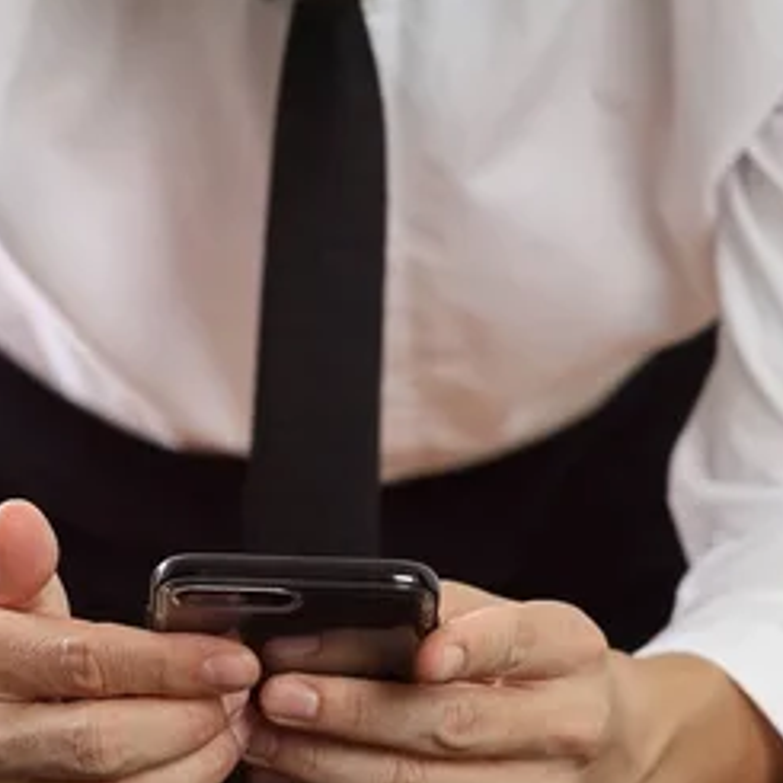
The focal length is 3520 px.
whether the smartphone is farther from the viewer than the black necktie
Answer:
no
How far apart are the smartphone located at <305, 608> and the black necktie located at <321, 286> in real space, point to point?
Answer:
Between the smartphone located at <305, 608> and the black necktie located at <321, 286>, the distance is 0.29 m.
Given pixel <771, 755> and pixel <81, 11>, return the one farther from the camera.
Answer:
Of pixel <771, 755> and pixel <81, 11>, the one sitting further away is pixel <81, 11>.
